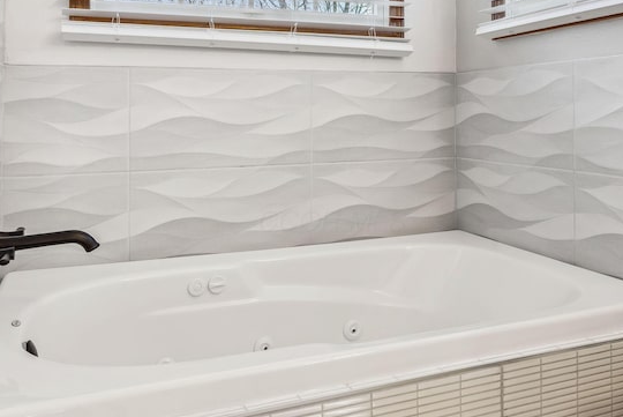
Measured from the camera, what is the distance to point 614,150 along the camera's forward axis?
171cm

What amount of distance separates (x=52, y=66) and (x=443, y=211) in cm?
155

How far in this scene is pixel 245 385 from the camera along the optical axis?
3.62ft

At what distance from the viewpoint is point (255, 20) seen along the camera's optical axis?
2118 millimetres

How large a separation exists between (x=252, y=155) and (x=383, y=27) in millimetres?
707

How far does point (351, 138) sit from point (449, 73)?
528 mm

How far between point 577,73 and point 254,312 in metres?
1.28

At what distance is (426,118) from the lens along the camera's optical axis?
2403mm

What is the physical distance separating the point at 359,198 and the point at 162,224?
2.47 ft

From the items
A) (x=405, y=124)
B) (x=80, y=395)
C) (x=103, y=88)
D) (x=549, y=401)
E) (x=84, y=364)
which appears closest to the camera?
(x=80, y=395)

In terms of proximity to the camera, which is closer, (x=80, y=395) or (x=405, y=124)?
(x=80, y=395)

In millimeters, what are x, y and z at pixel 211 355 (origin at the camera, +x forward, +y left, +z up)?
(1904, 319, -469)

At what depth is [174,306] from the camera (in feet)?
6.21

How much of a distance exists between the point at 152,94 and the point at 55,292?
28.6 inches

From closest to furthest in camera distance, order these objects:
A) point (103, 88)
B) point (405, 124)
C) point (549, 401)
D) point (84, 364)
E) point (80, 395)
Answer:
point (80, 395) < point (549, 401) < point (84, 364) < point (103, 88) < point (405, 124)

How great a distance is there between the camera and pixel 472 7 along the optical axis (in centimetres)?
235

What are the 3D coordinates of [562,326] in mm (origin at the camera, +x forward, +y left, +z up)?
(1363, -586, -275)

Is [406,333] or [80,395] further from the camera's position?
[406,333]

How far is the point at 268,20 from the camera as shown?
2142 mm

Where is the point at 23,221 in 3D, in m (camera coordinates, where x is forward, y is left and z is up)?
(1.92, 0.91, -0.04)

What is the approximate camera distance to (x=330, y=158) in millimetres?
2263

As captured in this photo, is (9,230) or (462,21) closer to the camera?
(9,230)

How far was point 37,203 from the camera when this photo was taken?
1933 mm
